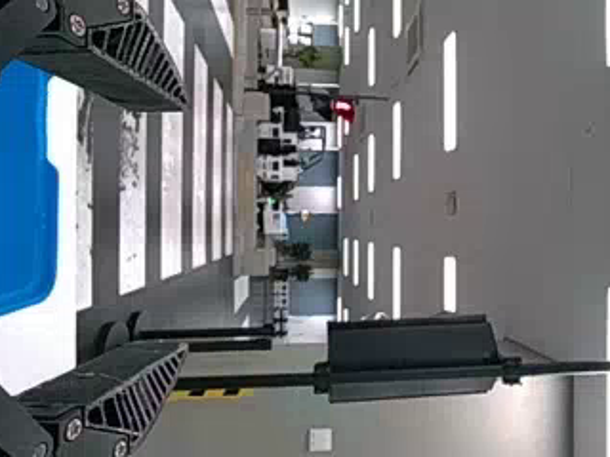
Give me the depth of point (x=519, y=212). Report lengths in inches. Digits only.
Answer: 117.1
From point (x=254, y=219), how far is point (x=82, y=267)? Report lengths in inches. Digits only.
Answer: 165.5
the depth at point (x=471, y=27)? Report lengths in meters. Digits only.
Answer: 3.794
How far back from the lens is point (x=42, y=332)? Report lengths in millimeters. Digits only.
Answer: 485
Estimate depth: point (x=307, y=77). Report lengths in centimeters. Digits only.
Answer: 927.4
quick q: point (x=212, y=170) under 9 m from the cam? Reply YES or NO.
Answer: YES.
